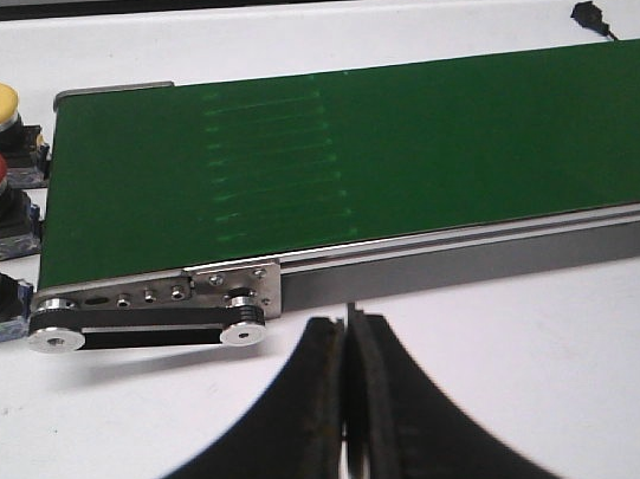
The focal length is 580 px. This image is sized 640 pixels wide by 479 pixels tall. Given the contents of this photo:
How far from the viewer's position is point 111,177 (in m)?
0.360

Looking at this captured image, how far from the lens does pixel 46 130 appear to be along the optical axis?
0.474 meters

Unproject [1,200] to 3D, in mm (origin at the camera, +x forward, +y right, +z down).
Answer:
(370, -197, -24)

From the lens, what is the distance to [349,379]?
0.112 meters

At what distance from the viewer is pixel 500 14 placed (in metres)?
0.570

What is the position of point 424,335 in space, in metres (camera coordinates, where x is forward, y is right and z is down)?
(0.381, 0.068, 0.063)

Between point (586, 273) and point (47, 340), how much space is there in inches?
13.57

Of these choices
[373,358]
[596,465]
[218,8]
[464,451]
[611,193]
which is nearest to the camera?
[464,451]

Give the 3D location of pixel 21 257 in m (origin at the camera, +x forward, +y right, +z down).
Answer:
(0.410, -0.204, 0.012)

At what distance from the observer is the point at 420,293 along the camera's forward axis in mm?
399

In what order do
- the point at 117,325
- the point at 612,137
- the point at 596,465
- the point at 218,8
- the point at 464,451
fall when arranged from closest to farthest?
the point at 464,451
the point at 117,325
the point at 596,465
the point at 612,137
the point at 218,8

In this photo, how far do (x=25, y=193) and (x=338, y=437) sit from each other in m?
0.376

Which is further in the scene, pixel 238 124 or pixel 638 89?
pixel 638 89

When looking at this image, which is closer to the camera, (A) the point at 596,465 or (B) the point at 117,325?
(B) the point at 117,325

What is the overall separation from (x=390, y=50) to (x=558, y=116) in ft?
0.643

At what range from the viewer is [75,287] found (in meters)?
0.317

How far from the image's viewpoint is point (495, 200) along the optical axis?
0.355 meters

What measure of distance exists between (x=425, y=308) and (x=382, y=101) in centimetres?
14.6

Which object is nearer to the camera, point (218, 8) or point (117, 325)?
point (117, 325)

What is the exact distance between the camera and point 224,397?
0.358 meters

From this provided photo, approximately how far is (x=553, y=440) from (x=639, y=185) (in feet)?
0.551

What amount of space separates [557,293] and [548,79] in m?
0.155

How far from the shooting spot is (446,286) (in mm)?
402
